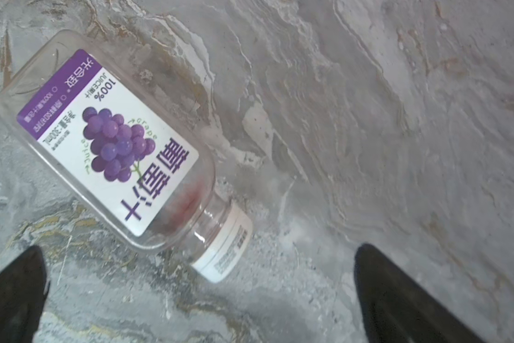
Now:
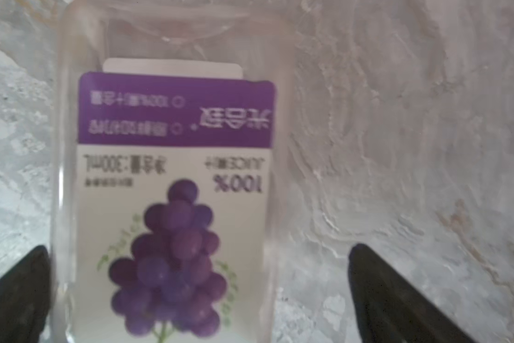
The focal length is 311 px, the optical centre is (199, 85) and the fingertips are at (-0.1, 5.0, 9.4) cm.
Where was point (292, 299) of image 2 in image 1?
[318, 269]
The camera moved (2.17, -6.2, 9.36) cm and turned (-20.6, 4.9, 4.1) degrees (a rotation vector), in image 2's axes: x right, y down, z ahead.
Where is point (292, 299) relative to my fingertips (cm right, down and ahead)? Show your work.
In image 1: (318, 269)
Lens distortion: small
With the camera's turn undone = (318, 269) rotated by (20.6, -4.9, -4.1) degrees = (283, 131)
Disparity in y = 131 − 299 = -168 px
Pixels from centre = 131 − 85 = 46 px
Depth = (focal length × move down − pixels from centre × move ahead) / disparity = (311 × (-6.2) − 46 × 9.36) / (-168) = (-1928.2 − 430.56) / (-168) = -2358.76 / (-168) = 14.0 cm
Right of the camera ≈ 4.2 cm
Down from the camera ≈ 9.1 cm
From the fingertips = (right, down, depth) − fingertips = (4.2, 9.1, 14.0) − (-0.1, 5.0, 9.4) = (4.3, 4.1, 4.6) cm
Would the fingertips close on that exact spot? no
